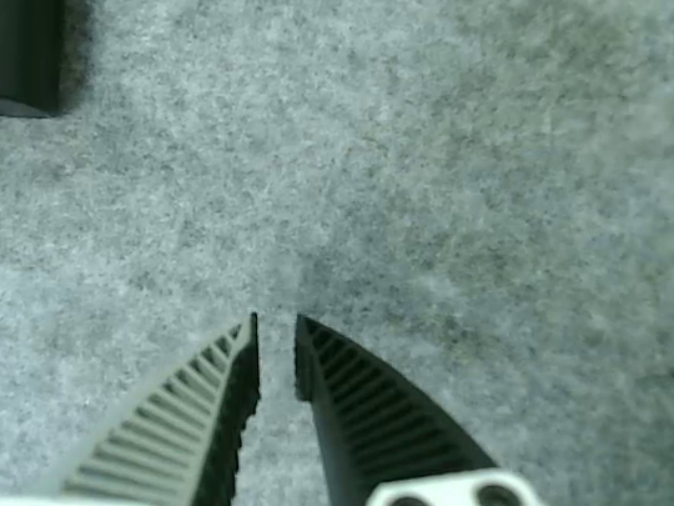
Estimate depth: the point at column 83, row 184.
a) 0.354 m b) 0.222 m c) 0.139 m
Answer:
c
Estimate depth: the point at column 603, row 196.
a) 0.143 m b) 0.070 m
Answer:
a
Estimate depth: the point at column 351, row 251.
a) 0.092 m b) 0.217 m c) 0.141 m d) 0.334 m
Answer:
c
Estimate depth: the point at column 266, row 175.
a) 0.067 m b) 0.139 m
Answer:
b
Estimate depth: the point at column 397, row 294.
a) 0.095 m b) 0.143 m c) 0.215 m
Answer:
b
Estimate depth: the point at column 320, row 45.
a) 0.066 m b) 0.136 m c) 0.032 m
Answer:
b
